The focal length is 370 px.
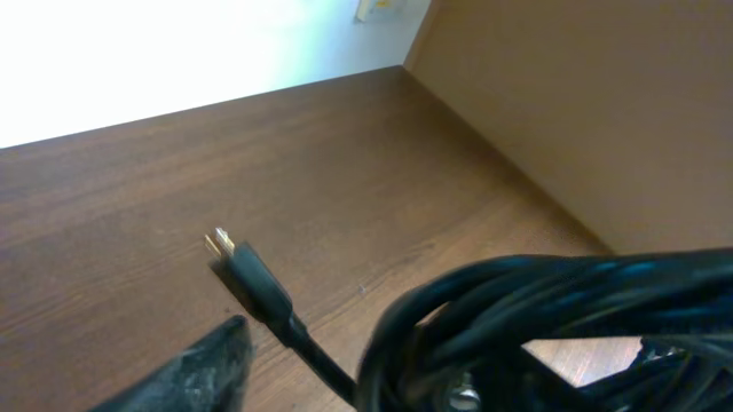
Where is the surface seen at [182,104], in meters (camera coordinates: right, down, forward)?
(-0.301, -0.166, 0.602)

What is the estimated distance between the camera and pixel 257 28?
1.942 feet

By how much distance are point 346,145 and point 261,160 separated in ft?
0.549

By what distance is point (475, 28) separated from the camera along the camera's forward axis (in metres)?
0.819

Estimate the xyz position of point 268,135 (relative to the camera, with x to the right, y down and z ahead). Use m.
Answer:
(-0.170, -0.123, 0.642)

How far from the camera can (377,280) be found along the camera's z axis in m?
0.536

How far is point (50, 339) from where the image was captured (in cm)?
36.2

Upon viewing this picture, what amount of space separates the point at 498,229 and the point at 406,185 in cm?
19.4

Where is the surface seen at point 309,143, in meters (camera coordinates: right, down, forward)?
(-0.103, -0.113, 0.666)

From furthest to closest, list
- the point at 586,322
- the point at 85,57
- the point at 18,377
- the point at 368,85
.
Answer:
the point at 368,85
the point at 85,57
the point at 18,377
the point at 586,322

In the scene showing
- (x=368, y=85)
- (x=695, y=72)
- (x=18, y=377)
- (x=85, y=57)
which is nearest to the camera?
(x=18, y=377)

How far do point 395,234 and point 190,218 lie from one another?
0.303 meters

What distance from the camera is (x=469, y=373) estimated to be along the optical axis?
0.302ft

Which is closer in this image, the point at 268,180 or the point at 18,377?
the point at 18,377

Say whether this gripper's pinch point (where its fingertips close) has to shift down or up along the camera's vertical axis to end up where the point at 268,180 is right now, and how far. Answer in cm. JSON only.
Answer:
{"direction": "up", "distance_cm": 7.5}

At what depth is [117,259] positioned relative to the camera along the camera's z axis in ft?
1.412

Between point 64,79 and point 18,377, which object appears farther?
point 64,79

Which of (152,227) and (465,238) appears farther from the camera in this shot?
(465,238)

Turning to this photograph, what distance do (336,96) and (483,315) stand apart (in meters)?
0.747

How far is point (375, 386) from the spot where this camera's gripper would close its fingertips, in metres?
0.020

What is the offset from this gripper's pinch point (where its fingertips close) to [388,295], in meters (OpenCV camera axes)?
(0.031, 0.092, 0.431)

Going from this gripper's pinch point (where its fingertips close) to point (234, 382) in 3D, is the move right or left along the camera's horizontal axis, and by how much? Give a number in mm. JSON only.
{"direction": "left", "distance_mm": 28}

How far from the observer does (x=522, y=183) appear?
0.825 meters

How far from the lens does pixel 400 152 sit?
740 mm

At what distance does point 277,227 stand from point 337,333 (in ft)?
0.565

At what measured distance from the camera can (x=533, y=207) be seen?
30.80 inches

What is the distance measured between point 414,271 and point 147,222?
0.374m
